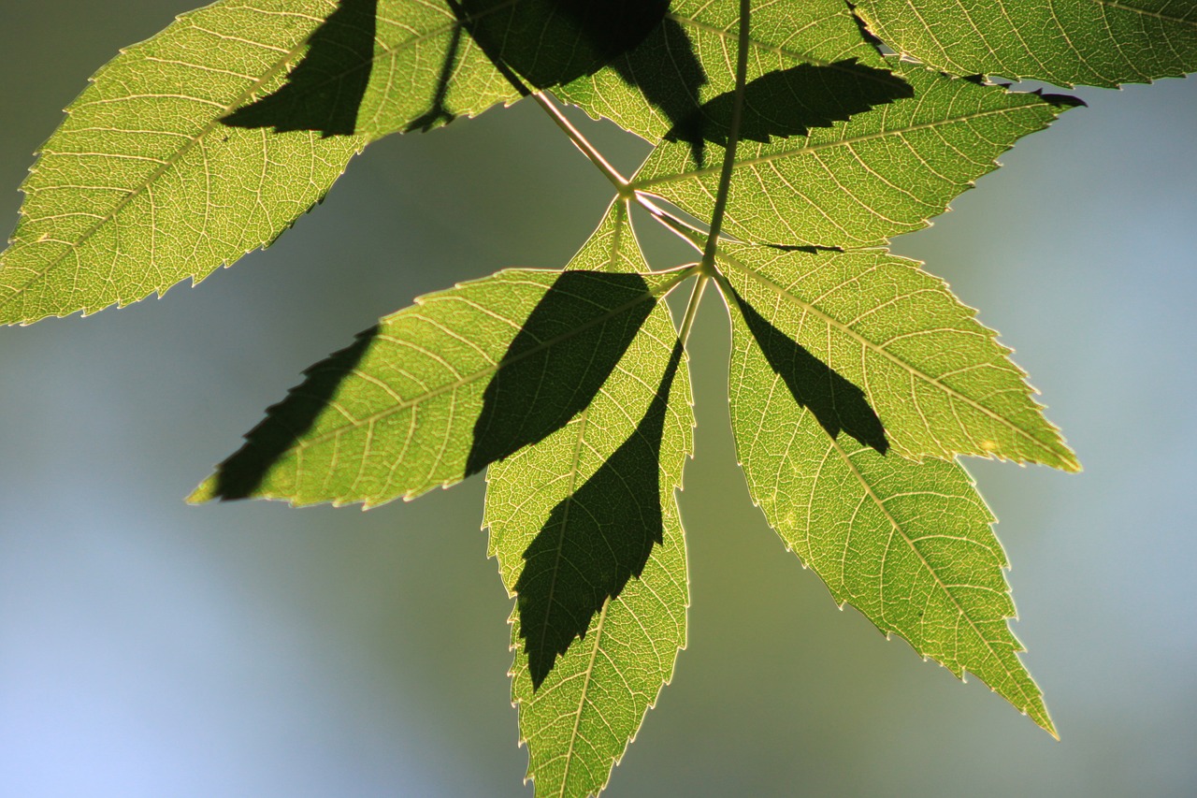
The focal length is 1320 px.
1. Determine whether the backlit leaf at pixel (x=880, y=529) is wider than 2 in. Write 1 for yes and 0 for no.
0
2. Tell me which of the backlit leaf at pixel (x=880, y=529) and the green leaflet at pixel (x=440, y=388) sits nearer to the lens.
the green leaflet
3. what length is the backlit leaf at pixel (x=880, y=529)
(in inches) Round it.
roughly 3 in
